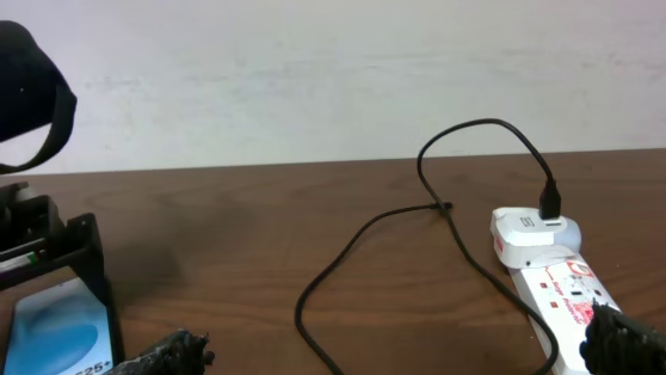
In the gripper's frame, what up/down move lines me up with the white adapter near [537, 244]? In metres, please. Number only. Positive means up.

-0.087

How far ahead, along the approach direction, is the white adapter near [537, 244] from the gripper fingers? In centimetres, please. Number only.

21.3

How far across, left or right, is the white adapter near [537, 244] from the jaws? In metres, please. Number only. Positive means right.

0.132

